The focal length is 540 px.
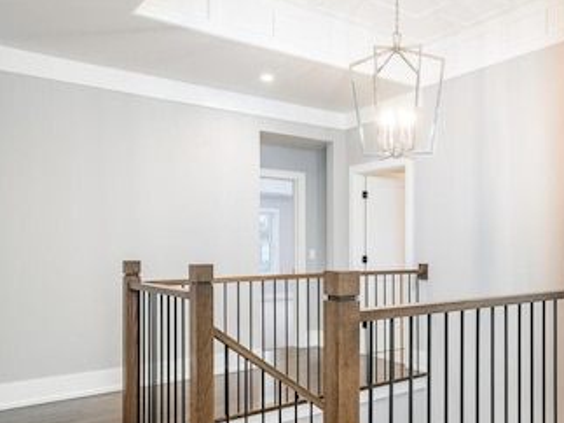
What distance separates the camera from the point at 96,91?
4730mm

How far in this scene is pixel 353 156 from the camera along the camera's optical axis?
5.93 m

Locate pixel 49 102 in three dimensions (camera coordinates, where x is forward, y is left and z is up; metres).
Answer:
(4.54, 1.77, 0.82)

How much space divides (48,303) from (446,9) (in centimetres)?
383

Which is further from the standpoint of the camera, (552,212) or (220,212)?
(220,212)

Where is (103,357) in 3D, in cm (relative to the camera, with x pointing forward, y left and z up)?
(456, 143, -121)

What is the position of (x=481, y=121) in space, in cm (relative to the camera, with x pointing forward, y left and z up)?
(445, -169, 75)

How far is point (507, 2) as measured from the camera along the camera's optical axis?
4031mm

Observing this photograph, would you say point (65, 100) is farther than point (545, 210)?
Yes

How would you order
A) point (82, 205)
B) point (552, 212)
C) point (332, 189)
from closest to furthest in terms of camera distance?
1. point (552, 212)
2. point (82, 205)
3. point (332, 189)

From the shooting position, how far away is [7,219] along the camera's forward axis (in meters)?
4.33

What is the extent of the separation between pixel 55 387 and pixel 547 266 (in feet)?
12.7

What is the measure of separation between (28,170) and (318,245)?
3.24 metres

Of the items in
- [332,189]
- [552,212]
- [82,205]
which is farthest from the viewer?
[332,189]

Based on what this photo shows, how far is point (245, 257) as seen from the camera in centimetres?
531

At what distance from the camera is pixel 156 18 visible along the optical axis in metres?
3.83

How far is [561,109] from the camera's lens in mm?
3802

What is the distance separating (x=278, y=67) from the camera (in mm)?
4654

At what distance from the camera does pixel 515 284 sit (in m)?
4.04

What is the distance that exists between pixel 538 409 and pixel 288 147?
4.02 m

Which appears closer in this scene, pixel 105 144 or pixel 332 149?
pixel 105 144

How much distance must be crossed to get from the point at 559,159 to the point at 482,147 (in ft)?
2.46

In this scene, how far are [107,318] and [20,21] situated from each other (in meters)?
2.25
